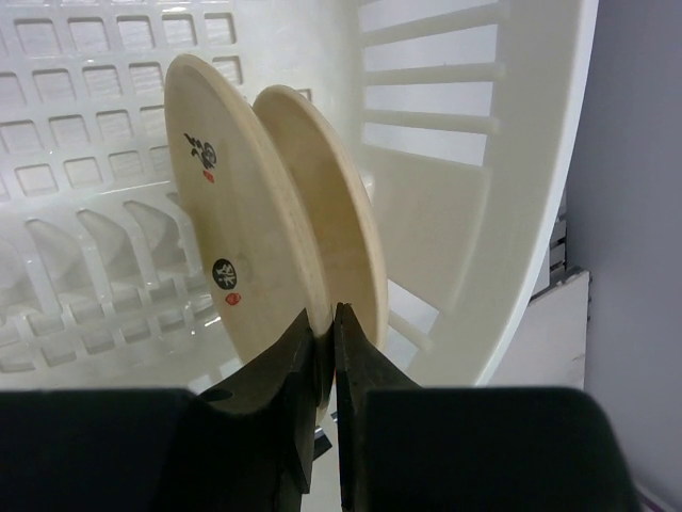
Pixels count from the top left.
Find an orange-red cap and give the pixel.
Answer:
I don't see an orange-red cap.
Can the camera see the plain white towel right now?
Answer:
No.
